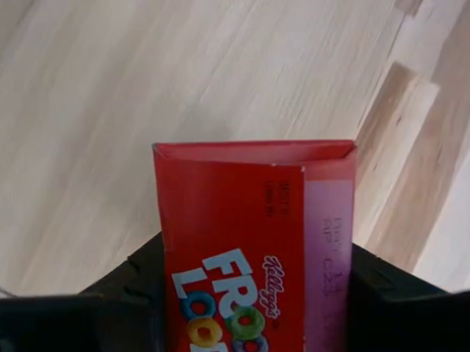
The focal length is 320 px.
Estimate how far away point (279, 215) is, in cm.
6.3
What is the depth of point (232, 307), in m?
0.07
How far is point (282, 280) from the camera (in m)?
0.07
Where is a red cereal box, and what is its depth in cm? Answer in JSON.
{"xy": [254, 197], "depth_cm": 6.4}
